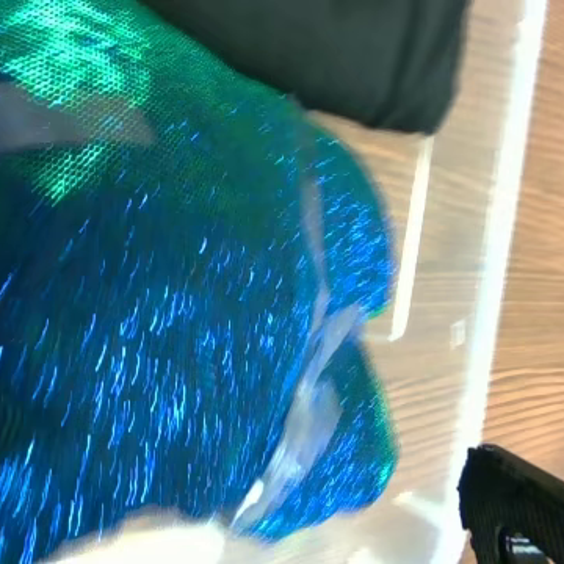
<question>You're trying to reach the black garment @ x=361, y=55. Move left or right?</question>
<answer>right</answer>
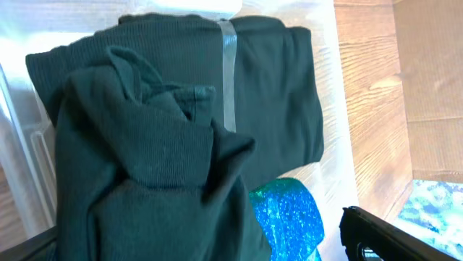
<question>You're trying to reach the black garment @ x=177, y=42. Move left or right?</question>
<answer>left</answer>
